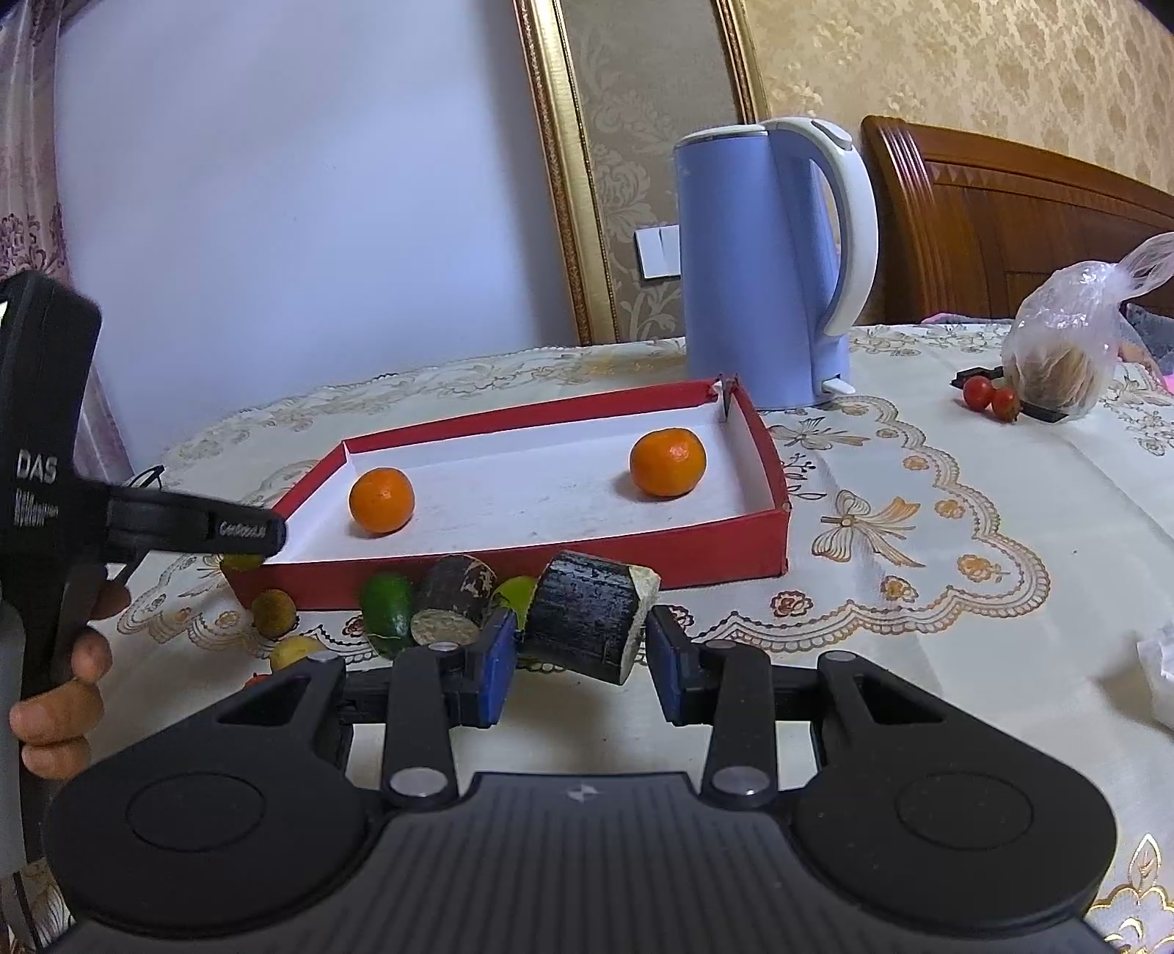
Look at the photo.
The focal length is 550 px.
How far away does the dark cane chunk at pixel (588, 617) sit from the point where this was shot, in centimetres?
Approximately 12.8 centimetres.
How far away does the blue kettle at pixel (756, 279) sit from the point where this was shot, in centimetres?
Approximately 37.9 centimetres.
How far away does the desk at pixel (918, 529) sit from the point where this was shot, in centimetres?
Approximately 24.7 centimetres.
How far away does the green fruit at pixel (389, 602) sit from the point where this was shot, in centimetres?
Approximately 23.5 centimetres.
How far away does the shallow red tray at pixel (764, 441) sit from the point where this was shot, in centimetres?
Approximately 29.7 centimetres.
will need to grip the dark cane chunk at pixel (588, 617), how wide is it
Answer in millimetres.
Approximately 28 millimetres.
